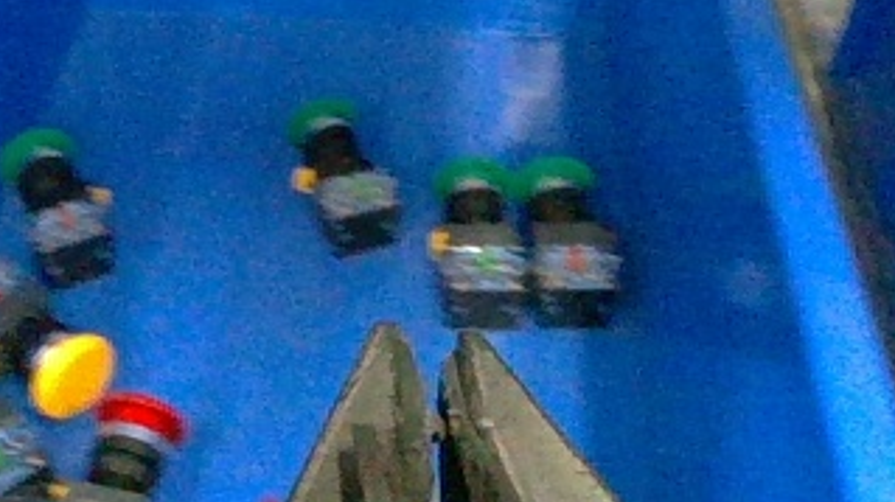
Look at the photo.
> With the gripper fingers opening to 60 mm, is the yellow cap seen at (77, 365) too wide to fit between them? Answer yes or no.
No
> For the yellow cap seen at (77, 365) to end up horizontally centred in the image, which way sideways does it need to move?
Right
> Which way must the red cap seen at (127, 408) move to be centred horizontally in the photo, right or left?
Right
